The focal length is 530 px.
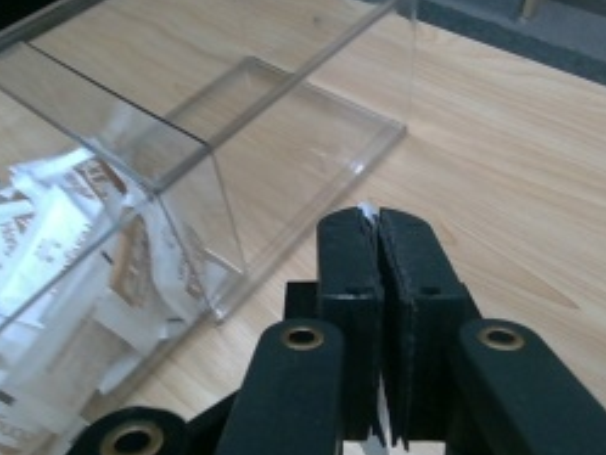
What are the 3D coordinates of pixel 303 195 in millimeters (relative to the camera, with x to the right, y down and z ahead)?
(0, -18, 293)

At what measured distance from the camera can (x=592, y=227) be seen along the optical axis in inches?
11.79

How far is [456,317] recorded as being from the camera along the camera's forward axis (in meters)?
0.077

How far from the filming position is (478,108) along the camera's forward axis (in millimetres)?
370

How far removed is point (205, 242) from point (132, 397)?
0.292 ft

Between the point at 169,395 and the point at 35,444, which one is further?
the point at 169,395

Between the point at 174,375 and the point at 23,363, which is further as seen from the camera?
the point at 174,375

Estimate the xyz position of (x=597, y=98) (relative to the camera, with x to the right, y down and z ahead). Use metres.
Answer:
(0.209, -0.092, 0.365)

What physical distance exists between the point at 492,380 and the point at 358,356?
0.076 feet

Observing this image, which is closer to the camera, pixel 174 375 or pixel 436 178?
pixel 174 375

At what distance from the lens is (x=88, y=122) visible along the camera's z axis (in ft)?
0.907

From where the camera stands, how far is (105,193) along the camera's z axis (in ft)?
0.912

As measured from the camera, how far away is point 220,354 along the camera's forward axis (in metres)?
0.274

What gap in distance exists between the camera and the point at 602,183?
318mm

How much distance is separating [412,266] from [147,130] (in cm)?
18.1

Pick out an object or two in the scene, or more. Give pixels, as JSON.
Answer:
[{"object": "sachet", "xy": [371, 215]}, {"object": "clear box", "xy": [210, 147]}]

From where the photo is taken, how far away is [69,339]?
8.58 inches

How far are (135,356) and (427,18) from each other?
1446 mm
